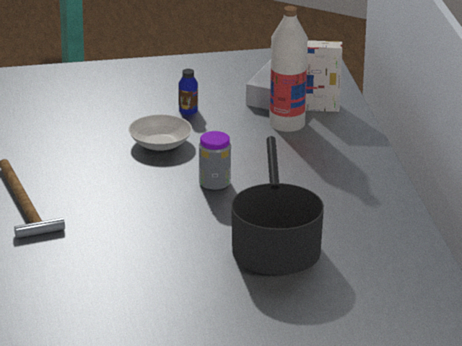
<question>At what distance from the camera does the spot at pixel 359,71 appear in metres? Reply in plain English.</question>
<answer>Its depth is about 6.54 meters.</answer>
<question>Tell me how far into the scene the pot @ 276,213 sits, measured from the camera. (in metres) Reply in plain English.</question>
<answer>Around 3.94 meters.</answer>
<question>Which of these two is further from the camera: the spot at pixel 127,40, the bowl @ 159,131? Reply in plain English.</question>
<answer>The spot at pixel 127,40 lies farther out.</answer>
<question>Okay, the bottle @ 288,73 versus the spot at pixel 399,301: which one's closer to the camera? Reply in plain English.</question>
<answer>The spot at pixel 399,301 is the nearer one.</answer>
